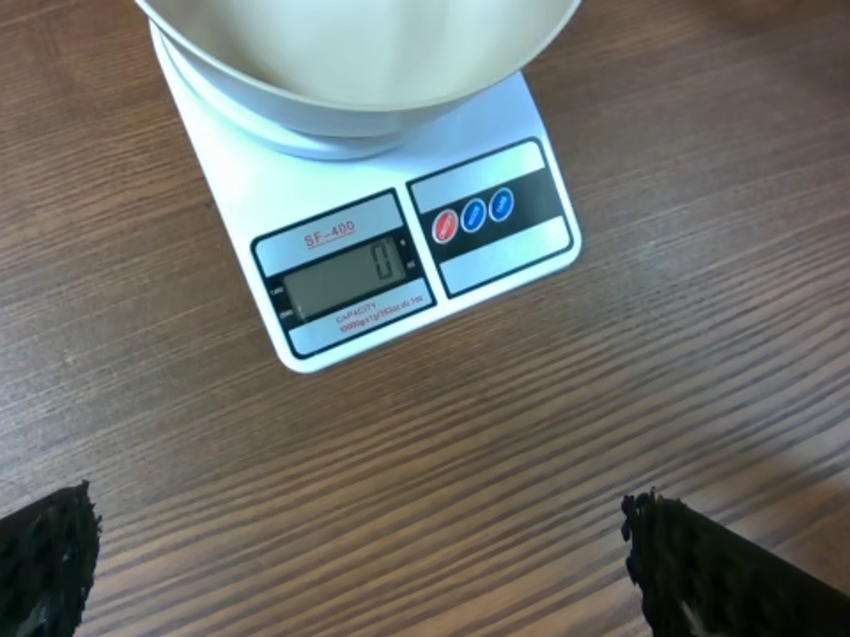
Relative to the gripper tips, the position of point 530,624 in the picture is lower.
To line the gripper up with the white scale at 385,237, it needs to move 4 mm right.
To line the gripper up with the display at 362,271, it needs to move 6 mm left.
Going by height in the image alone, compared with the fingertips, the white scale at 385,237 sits higher.
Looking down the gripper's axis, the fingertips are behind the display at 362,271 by 164 mm.
